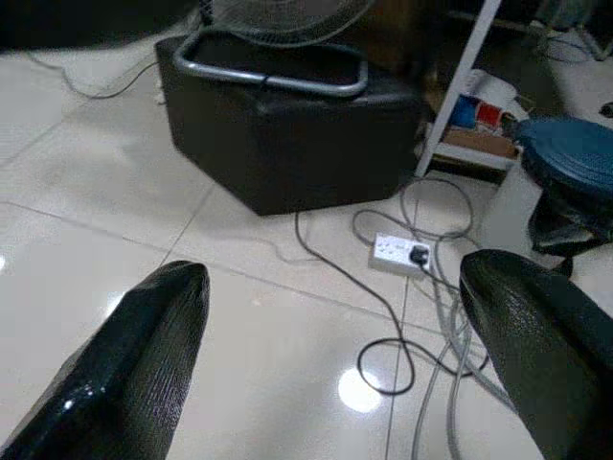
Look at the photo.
please estimate depth for the spot at (x=549, y=191)
(Unit: meters) Digits only.
0.766
What's the range from the camera to the spot at (x=395, y=268)? (Unit: meters) Digits only.
0.902
How far does the camera sit from the spot at (x=463, y=174)? (Unit: meters) Digits only.
1.170
what is distance between the spot at (x=237, y=185) and the spot at (x=395, y=268)
(Unit: meters) Digits only.
0.433
From the camera's point of view, is the spot at (x=319, y=352) or the spot at (x=237, y=185) farther away?
spot at (x=237, y=185)
Which is closer to the camera if you compare the spot at (x=499, y=193) and the spot at (x=546, y=187)?
spot at (x=546, y=187)
